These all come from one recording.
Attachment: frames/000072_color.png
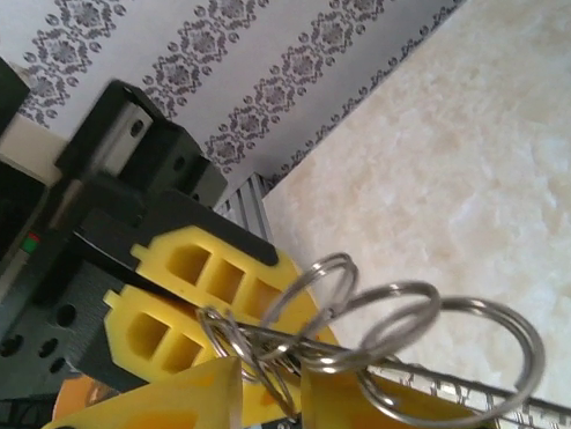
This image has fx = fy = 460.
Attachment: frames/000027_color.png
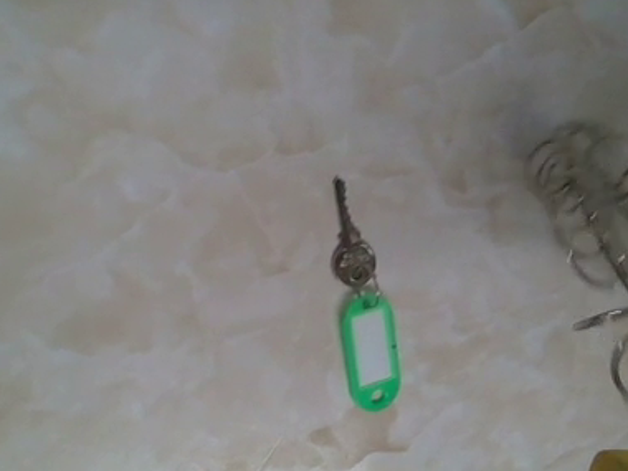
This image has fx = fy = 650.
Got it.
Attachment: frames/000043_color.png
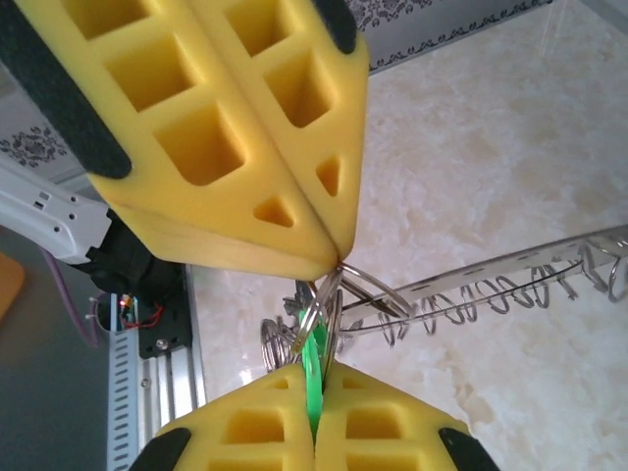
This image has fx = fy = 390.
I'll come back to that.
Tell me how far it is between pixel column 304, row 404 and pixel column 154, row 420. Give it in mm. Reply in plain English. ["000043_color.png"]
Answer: Straight-line distance, pixel column 304, row 404 to pixel column 154, row 420: 462mm.
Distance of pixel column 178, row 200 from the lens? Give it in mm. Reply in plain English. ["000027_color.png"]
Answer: Pixel column 178, row 200 is at a depth of 225mm.
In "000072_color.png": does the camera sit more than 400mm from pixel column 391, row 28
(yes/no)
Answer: yes
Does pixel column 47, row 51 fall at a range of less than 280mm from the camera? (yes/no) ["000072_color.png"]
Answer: no
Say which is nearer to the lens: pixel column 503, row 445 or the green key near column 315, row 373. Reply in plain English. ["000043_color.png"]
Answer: Between the green key near column 315, row 373 and pixel column 503, row 445, the nearer to the camera turns out to be the green key near column 315, row 373.
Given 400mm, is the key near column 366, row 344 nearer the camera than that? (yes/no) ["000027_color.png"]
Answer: yes
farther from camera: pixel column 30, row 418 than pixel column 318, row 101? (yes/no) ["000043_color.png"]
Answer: yes
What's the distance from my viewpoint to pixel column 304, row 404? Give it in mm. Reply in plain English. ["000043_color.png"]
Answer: The distance between the camera and pixel column 304, row 404 comes out to 72mm.
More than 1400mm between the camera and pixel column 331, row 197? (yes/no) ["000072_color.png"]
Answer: no
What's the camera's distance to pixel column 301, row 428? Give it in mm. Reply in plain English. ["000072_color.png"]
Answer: The camera sees pixel column 301, row 428 at a depth of 480mm.
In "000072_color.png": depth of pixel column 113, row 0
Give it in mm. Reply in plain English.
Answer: In camera coordinates, pixel column 113, row 0 has a depth of 536mm.
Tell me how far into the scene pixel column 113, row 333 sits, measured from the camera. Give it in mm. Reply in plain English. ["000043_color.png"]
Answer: Pixel column 113, row 333 has a depth from the camera of 524mm.
